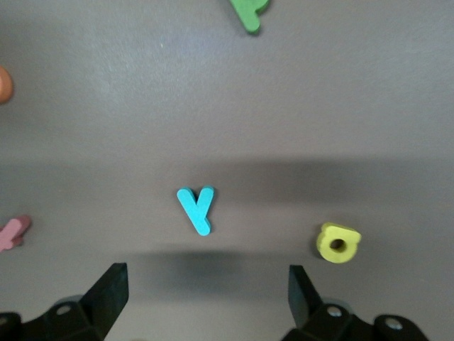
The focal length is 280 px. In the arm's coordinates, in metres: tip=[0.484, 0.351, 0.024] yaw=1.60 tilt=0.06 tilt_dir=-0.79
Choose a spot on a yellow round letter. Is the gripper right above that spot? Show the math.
Yellow round letter: at (338, 242)
Spot straight below the gripper: (214, 249)
Error right in the picture: about 0.086 m
Error up in the picture: about 0.004 m
Picture right, in the arm's axes = (cos(yaw), sin(yaw)) = (cos(1.60), sin(1.60)) = (-0.029, 1.000)
Picture up, in the arm's axes = (-sin(yaw), cos(yaw)) = (-1.000, -0.029)
Move = error right * picture right + error up * picture up = 0.086 * (-0.029, 1.000) + 0.004 * (-1.000, -0.029) = (-0.006, 0.086) m
New position = tip + move = (0.484, 0.351) + (-0.006, 0.086) = (0.478, 0.437) m
Distance to move = sqrt((-0.006)^2 + 0.086^2) = 0.086 m
Lined up (within 0.02 m)? 0.086 >= 0.02, so no
